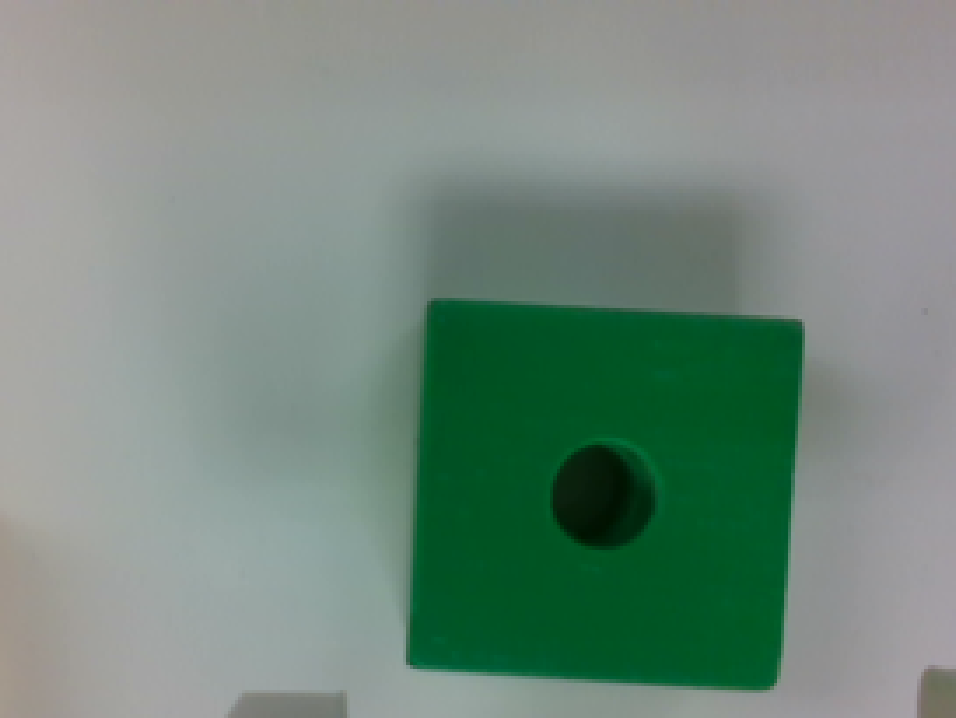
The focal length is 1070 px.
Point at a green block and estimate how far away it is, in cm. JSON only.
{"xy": [607, 453], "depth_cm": 18.8}
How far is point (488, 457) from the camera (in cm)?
17.1
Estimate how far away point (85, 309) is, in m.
0.20
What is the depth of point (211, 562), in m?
0.20
